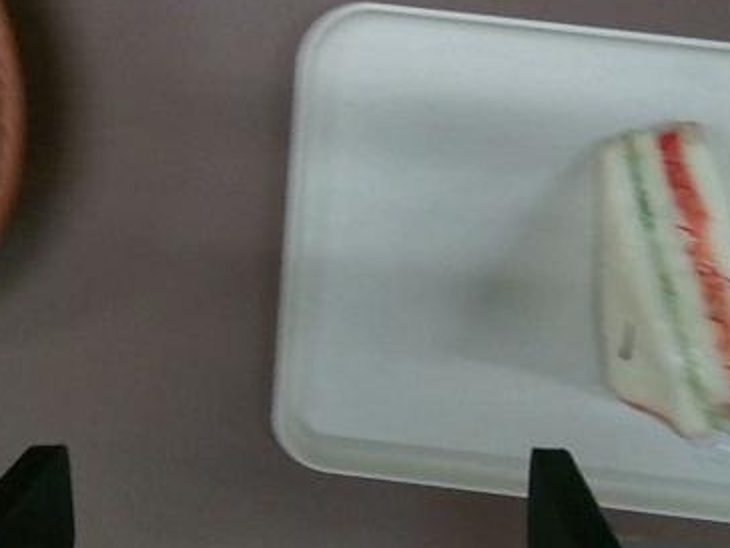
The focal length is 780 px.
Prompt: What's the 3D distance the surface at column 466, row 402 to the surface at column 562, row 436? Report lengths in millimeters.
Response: 59 millimeters

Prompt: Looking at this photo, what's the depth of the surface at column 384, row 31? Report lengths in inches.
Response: 14.8 inches

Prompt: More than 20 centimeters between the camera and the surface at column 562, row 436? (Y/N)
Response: Y

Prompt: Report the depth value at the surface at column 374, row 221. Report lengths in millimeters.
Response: 414 millimeters

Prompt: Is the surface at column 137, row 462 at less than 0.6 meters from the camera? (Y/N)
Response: Y

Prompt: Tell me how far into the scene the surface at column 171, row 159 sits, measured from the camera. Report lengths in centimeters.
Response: 41.0 centimeters

